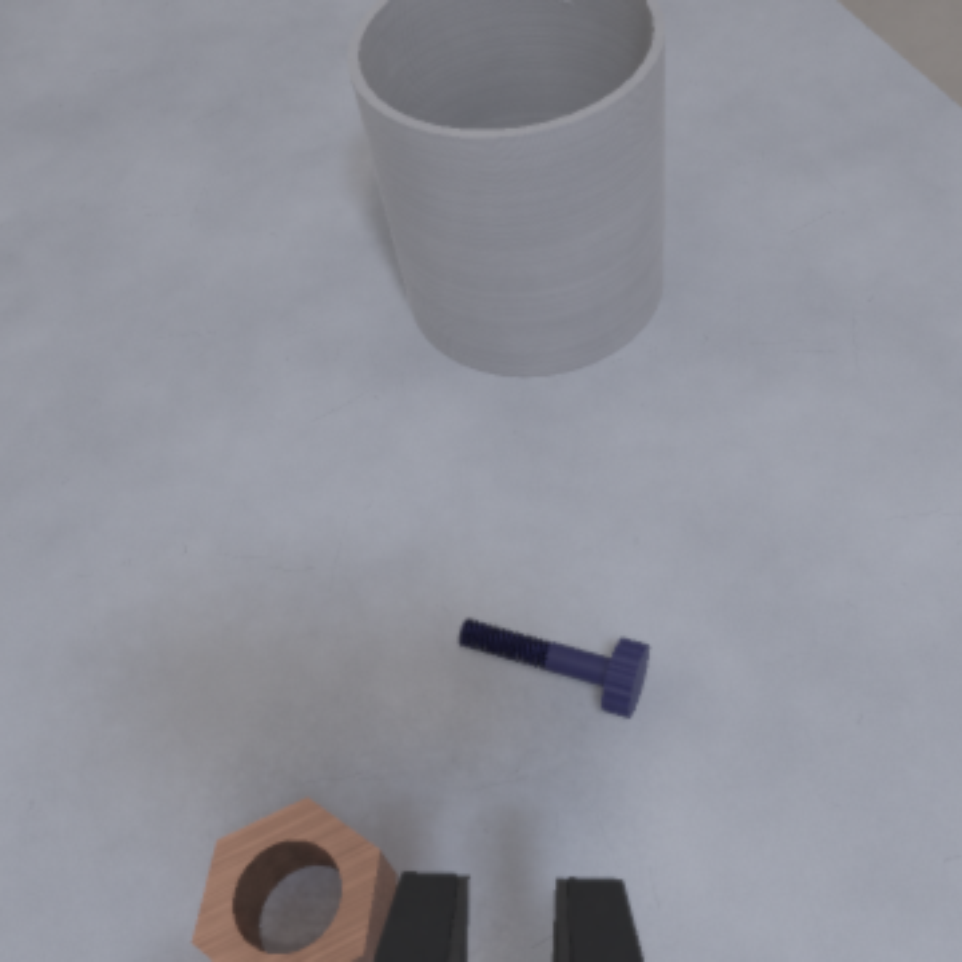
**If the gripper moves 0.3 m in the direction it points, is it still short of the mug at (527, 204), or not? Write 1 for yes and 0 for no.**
0

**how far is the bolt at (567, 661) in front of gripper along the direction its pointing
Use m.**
About 0.118 m, forward only.

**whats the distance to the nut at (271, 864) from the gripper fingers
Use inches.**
It's 4.5 in.

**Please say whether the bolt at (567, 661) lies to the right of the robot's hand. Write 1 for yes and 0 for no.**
1

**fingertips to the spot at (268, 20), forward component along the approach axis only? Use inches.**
Roughly 14.3 in.

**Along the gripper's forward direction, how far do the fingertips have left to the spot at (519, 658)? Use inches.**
4.8 in along the approach axis.

